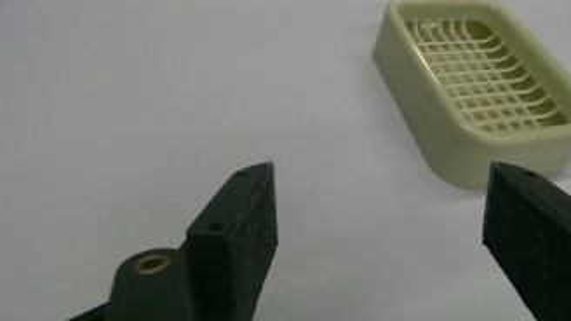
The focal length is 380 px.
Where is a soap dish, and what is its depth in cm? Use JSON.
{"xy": [484, 89], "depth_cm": 21.2}
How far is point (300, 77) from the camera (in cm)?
22.2
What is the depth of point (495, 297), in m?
0.154
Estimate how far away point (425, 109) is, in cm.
19.1
